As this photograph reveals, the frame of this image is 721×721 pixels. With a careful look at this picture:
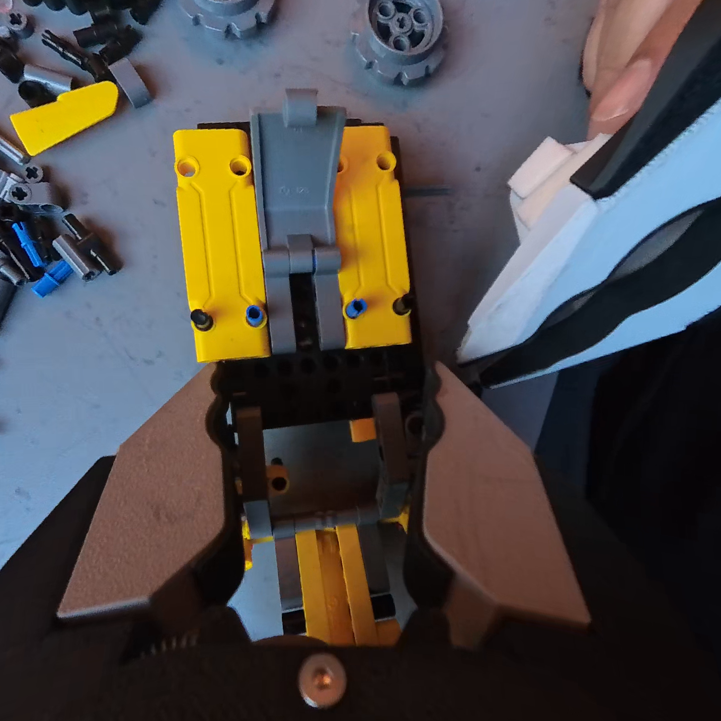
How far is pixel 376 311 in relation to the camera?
0.137 metres

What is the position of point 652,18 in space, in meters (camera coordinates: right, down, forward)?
(0.086, -0.102, 0.141)

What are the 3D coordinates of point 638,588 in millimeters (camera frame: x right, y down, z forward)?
(44, 37, 65)

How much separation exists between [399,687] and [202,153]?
146 millimetres

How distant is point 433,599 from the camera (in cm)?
6.9

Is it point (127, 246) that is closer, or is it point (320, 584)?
point (320, 584)

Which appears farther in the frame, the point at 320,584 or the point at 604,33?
the point at 604,33

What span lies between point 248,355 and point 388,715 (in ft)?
0.335

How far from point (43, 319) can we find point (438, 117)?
0.179 metres

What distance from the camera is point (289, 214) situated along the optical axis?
5.19 inches

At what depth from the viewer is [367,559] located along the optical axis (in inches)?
5.38

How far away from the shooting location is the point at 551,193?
14.1 cm

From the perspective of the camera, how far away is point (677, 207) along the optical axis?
0.115 metres

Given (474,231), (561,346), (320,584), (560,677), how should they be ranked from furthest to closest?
(474,231) > (561,346) > (320,584) > (560,677)

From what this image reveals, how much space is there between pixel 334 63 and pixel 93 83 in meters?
0.094

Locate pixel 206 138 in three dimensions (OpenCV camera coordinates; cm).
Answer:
(-5.0, -7.0, 13.2)

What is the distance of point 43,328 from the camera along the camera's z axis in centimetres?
14.3

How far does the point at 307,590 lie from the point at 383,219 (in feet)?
0.413

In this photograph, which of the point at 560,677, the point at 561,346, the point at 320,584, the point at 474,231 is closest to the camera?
the point at 560,677

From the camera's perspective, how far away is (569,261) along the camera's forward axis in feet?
0.400

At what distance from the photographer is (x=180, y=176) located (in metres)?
0.128
